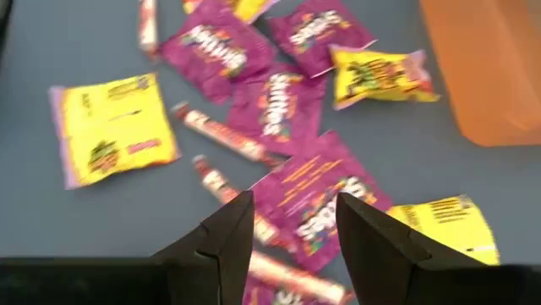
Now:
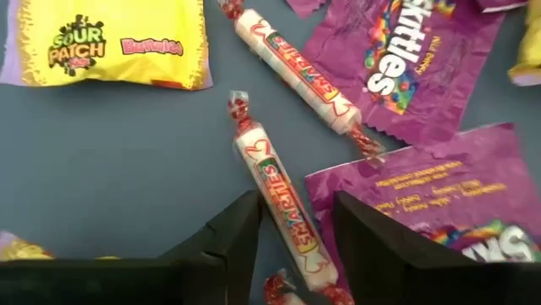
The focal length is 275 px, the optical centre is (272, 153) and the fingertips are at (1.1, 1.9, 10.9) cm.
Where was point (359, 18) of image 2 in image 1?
[251, 97]
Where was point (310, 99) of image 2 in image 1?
[234, 148]
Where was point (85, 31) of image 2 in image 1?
[107, 148]
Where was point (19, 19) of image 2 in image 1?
[69, 153]
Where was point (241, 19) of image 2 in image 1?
[188, 117]
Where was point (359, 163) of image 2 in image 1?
[271, 174]
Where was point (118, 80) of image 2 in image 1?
[128, 169]
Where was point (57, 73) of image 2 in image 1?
[94, 175]
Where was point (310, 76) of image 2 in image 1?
[231, 136]
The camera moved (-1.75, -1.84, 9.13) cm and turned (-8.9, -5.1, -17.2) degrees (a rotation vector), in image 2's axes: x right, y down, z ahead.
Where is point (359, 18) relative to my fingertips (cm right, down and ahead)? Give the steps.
Same point in image 1: (251, 97)
Lens distortion: small
Without the rotation = (251, 97) rotated by (8.9, 5.1, 17.2) degrees = (300, 51)
Parallax in x = 300 - 359 = -59 px
Pixels from centre = 300 - 272 = 28 px
Depth = (focal length * move right - pixels from centre * move ahead) / parallax = (275 * (-1.75) - 28 * 9.13) / (-59) = (-481.25 - 255.64) / (-59) = -736.89 / (-59) = 12.5 cm
Right of the camera = (x - centre x) * depth / focal length = (359 - 272) * 12.5 / 275 = 4.0 cm
Down from the camera = (y - centre y) * depth / focal length = (18 - 153) * 12.5 / 275 = -6.1 cm
From the fingertips = (right, down, depth) - fingertips = (4.0, -6.1, 12.5) - (1.1, 1.9, 10.9) = (2.9, -8.0, 1.6) cm
Would the fingertips close on that exact spot? no
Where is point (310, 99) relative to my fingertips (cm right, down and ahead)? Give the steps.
Same point in image 1: (234, 148)
Lens distortion: small
Without the rotation = (234, 148) rotated by (8.9, 5.1, 17.2) degrees = (268, 98)
Parallax in x = 268 - 310 = -42 px
Pixels from centre = 268 - 272 = -4 px
Depth = (focal length * move right - pixels from centre * move ahead) / parallax = (275 * (-1.75) - (-4) * 9.13) / (-42) = (-481.25 - (-36.52)) / (-42) = -444.73 / (-42) = 10.6 cm
Right of the camera = (x - centre x) * depth / focal length = (310 - 272) * 10.6 / 275 = 1.5 cm
Down from the camera = (y - centre y) * depth / focal length = (99 - 153) * 10.6 / 275 = -2.1 cm
From the fingertips = (right, down, depth) - fingertips = (1.5, -2.1, 10.6) - (1.1, 1.9, 10.9) = (0.4, -4.0, -0.3) cm
Would the fingertips close on that exact spot? no
